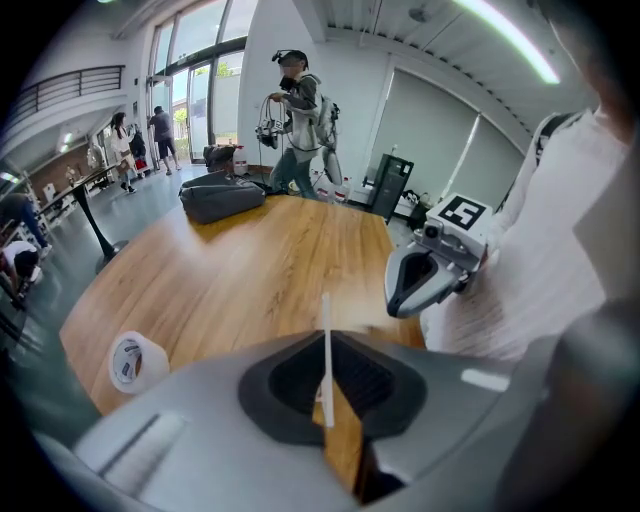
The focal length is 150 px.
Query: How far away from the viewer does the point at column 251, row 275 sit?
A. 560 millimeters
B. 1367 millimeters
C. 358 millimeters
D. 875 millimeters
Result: C.
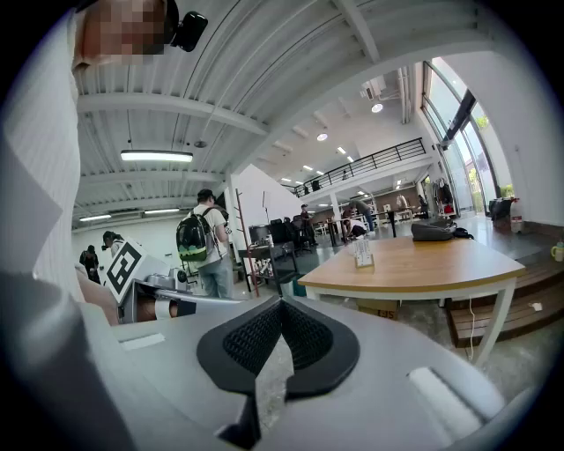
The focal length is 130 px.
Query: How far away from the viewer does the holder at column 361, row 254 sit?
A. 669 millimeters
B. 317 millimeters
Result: A.
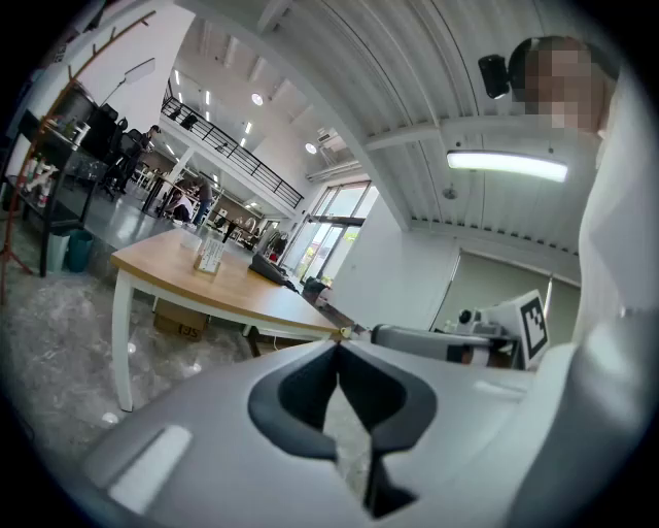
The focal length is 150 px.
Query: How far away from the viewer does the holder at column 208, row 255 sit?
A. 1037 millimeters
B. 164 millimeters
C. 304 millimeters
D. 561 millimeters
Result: D.
